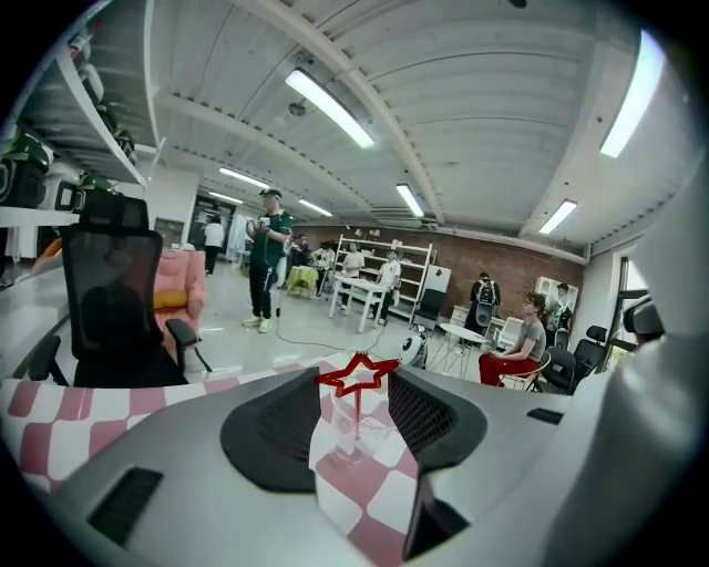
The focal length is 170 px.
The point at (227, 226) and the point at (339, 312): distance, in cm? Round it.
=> 494 cm
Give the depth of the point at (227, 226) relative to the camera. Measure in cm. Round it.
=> 477 cm
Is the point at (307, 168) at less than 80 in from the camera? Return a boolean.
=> false
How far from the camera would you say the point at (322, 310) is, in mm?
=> 3427 mm
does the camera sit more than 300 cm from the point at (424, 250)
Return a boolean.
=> true
